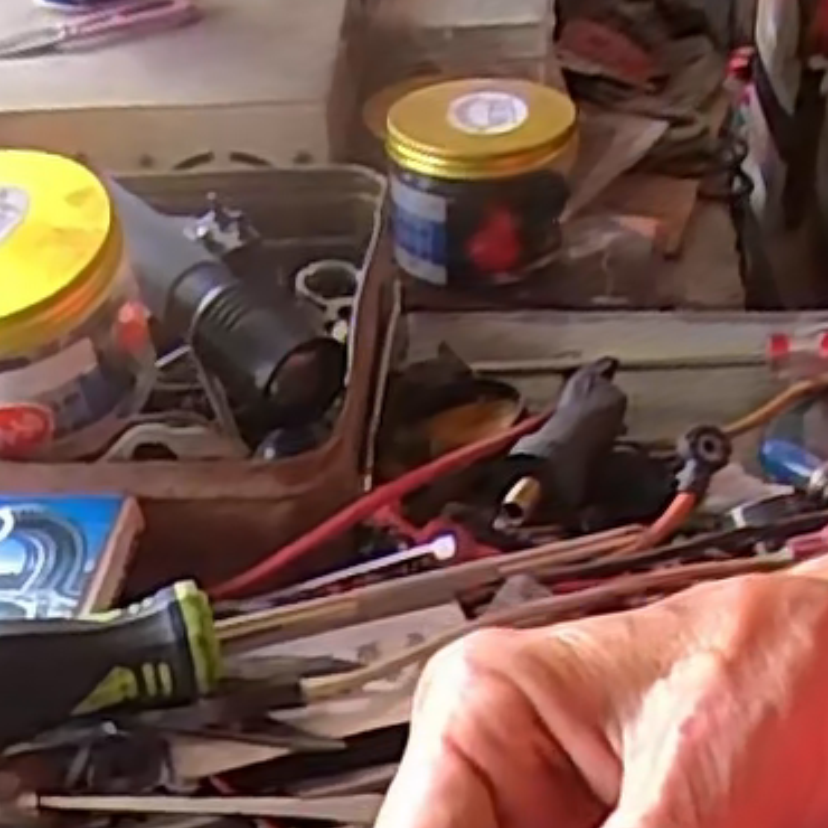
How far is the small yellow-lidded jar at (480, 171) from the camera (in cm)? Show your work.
Endpoints: (480, 78), (480, 288)
Real span ≈ 9.4 cm
Apparent span = 288 − 78 = 210 px
Focal length ≈ 1330 px
Distance from the camera = focal length × real span / apparent span = 1330 × 9.4 / 210 = 59.5 cm
